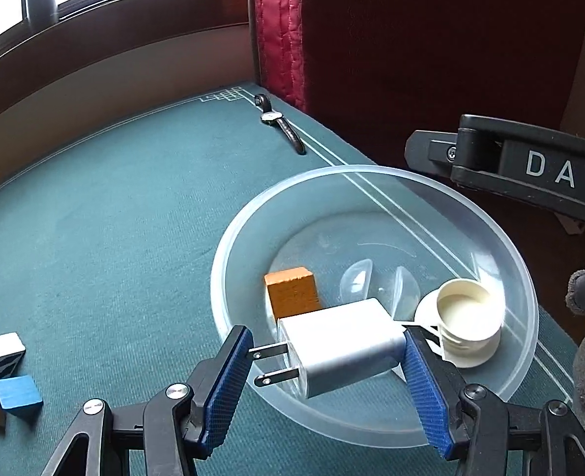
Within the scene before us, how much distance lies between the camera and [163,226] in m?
0.27

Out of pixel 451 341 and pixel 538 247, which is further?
pixel 538 247

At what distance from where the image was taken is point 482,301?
180 mm

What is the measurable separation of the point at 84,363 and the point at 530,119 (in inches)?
53.47

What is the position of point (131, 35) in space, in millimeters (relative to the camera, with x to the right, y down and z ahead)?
(-318, -384, 418)

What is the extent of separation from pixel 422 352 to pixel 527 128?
0.08 m

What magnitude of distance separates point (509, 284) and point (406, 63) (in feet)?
1.39

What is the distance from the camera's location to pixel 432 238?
249 millimetres

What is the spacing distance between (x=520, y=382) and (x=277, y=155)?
32.3 cm

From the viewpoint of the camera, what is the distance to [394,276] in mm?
221

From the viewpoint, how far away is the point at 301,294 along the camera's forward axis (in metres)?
0.19

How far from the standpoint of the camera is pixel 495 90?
607mm

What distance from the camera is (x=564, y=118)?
1.09 metres

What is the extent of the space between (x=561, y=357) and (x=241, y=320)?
0.25 metres

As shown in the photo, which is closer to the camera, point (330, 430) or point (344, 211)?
point (330, 430)

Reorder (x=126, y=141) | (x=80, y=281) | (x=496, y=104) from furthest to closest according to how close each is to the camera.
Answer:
(x=496, y=104)
(x=126, y=141)
(x=80, y=281)

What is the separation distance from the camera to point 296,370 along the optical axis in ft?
0.34

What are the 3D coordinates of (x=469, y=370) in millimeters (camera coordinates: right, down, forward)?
(116, 88, 161)

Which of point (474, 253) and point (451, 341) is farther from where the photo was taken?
point (474, 253)

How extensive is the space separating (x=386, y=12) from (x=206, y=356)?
0.50 m

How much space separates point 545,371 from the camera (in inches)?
5.94

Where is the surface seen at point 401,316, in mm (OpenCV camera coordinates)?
(75, 54, 195)

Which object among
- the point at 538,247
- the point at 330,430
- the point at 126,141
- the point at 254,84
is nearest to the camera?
the point at 330,430
